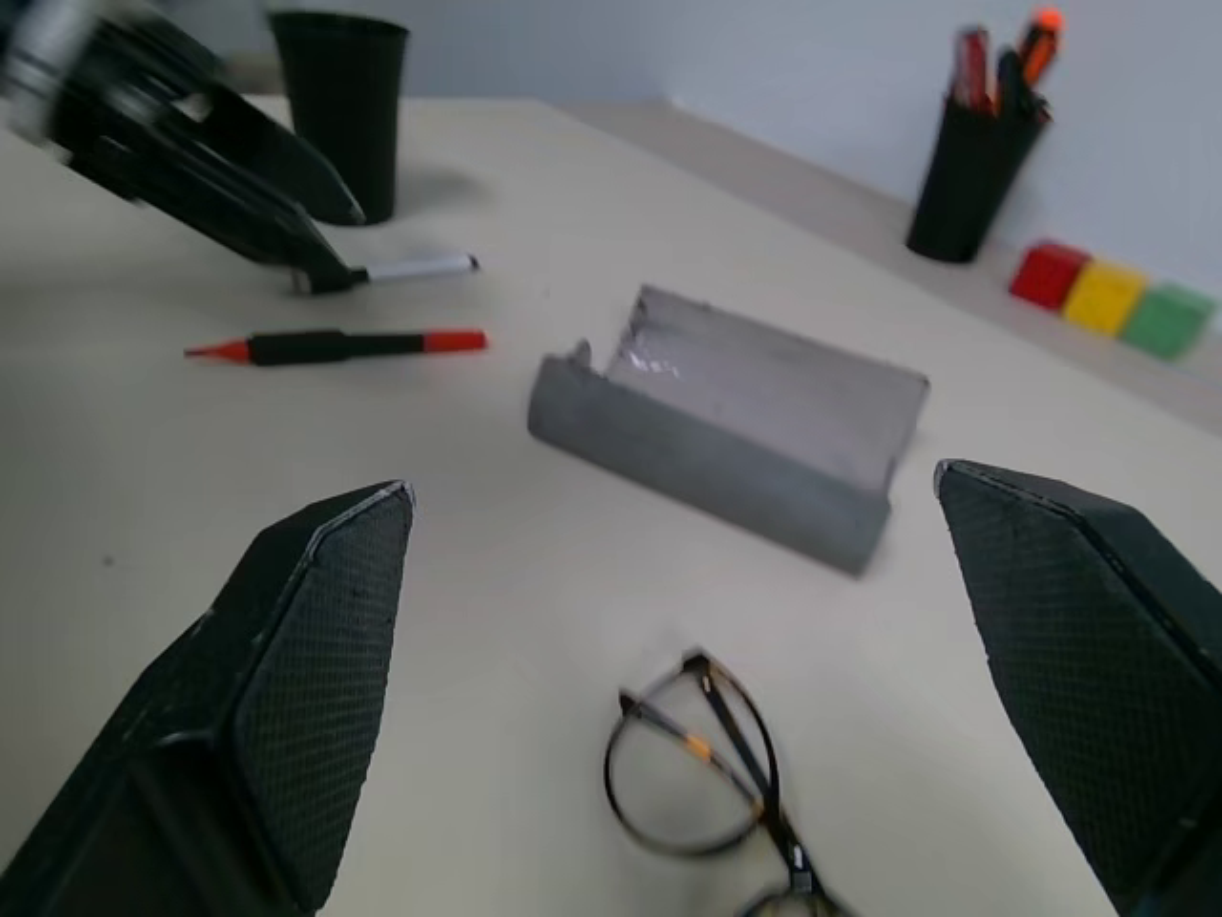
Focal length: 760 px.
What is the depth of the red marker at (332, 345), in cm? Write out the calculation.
Real span ≈ 13.8 cm
Endpoints: (186, 355), (485, 336)
Span in pixels = √((485 - 186)² + (355 - 336)²) = 300 px
Depth = focal length · real span / span in pixels = 760 · 13.8 / 300 = 35.0 cm
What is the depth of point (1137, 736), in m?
0.064
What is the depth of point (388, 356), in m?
0.372
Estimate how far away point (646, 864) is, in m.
0.194
